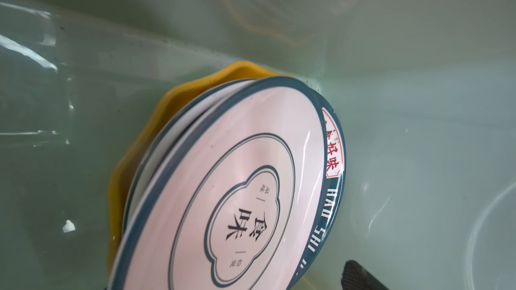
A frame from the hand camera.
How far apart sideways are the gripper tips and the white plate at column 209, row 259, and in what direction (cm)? 1.7 cm left
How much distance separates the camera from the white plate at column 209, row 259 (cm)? ~10.1 cm
